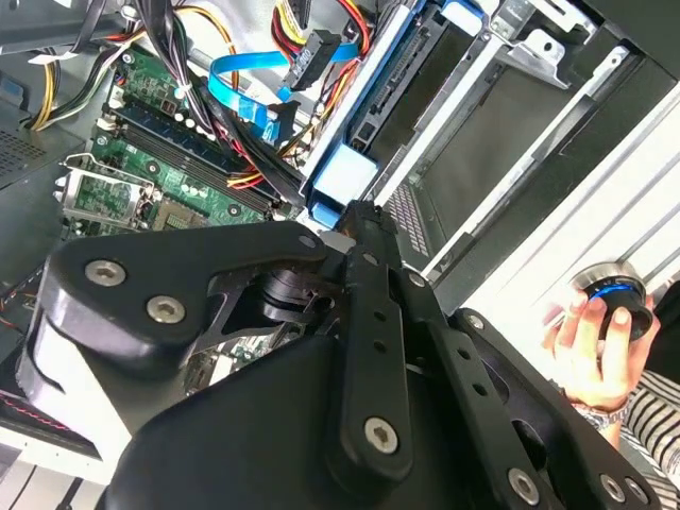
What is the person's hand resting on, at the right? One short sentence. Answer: The hand is on a round black and silver knob with a blue glowing ring.
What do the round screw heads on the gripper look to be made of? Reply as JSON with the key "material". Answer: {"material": "metal"}
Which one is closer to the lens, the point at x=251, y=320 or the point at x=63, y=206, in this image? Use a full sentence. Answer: Looking at the point at x=251, y=320 and the point at x=63, y=206, the camera sits closer to the point at x=251, y=320.
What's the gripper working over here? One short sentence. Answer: It's over the inside of an open desktop computer case.
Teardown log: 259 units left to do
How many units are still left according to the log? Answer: 259 units
